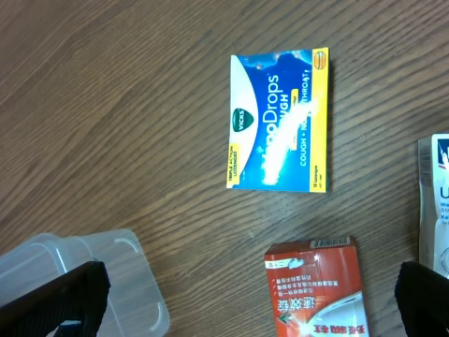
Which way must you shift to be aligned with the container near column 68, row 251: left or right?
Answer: left
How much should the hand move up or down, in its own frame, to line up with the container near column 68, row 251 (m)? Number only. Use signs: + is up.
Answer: -0.077
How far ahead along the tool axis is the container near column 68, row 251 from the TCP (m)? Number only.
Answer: 0.103
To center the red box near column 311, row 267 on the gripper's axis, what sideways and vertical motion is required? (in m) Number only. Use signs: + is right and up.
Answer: (0.048, -0.092)
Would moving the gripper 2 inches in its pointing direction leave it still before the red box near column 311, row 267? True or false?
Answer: True.
